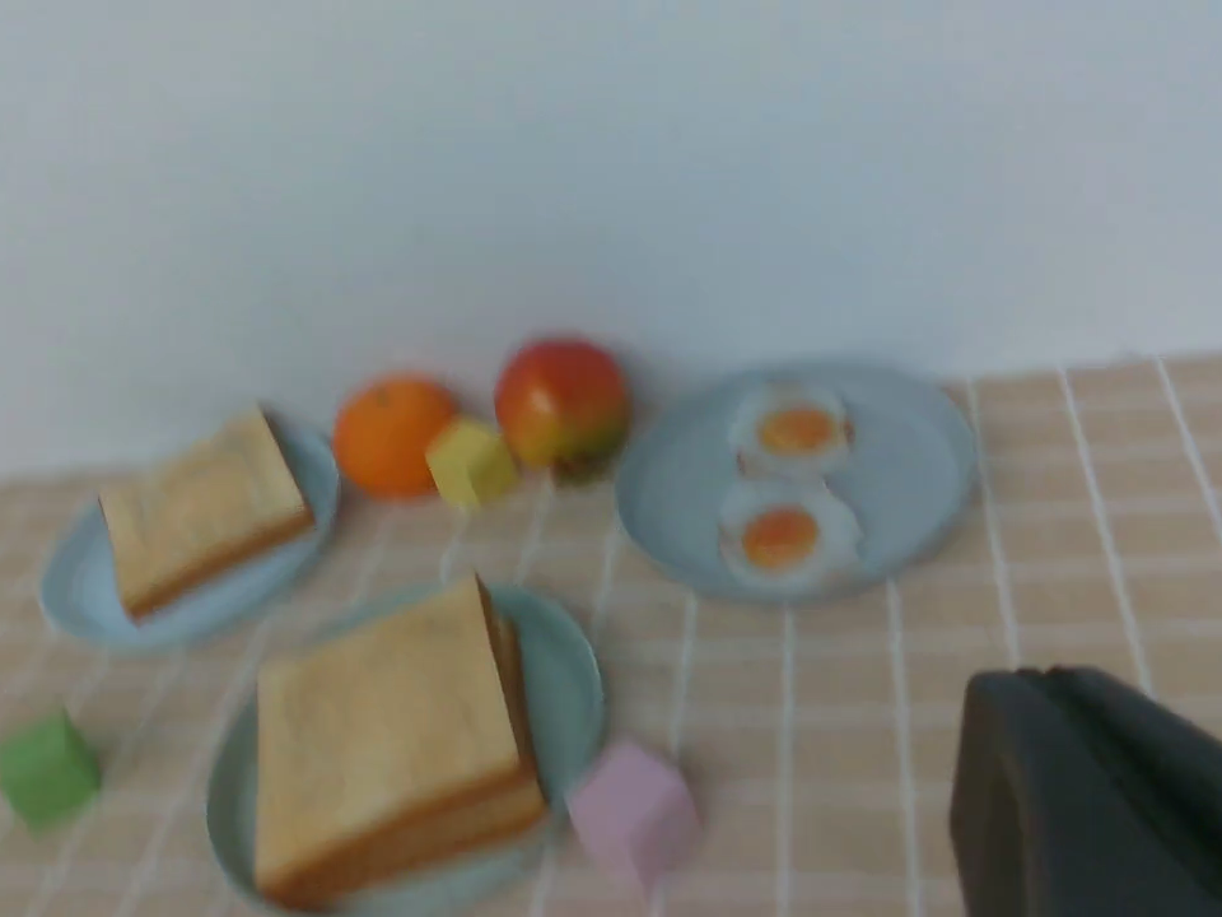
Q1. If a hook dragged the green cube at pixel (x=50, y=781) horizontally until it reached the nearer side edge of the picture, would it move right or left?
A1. left

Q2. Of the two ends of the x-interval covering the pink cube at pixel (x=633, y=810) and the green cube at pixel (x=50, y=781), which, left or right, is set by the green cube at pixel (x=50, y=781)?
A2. left

